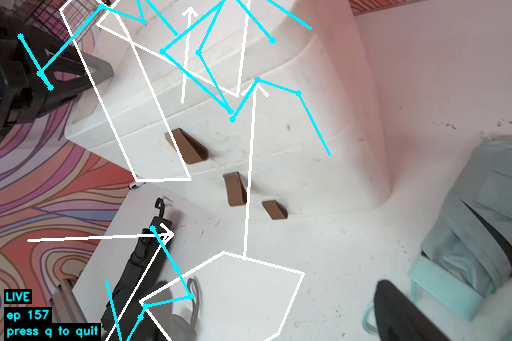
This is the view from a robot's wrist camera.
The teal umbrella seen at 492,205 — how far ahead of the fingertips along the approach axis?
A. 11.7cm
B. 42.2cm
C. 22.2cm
A.
